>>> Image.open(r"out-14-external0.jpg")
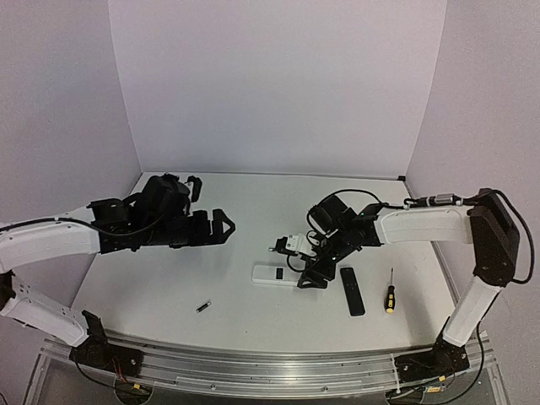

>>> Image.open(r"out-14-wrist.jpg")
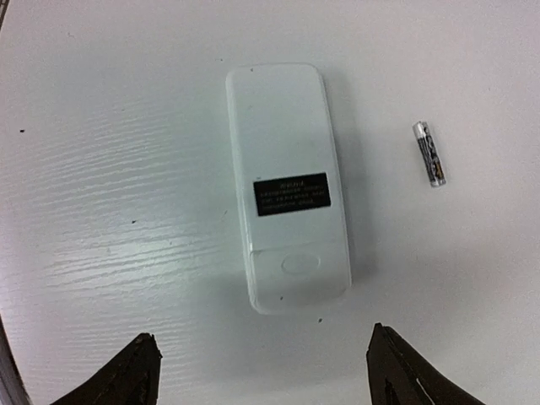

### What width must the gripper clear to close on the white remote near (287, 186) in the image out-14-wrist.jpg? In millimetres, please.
52

